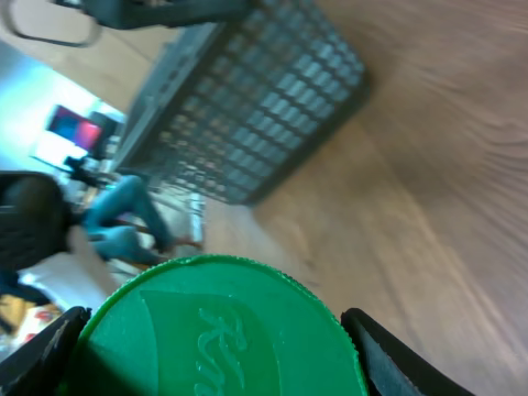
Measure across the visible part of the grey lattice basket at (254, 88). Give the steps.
Real size ≈ 36.2 cm
Opposite edges: (154, 179), (325, 19)
Size in pixels = √((325 - 154)² + (179 - 19)²) = 234 px
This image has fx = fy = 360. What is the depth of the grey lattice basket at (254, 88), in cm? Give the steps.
Depth = focal length · real size / size in pixels = 360 · 36.2 / 234 = 55.7 cm
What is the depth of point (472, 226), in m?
0.36
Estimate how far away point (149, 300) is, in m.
0.07
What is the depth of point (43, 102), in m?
2.93
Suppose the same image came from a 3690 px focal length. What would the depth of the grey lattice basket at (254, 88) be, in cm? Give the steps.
Depth = focal length · real size / size in pixels = 3690 · 36.2 / 234 = 570.8 cm
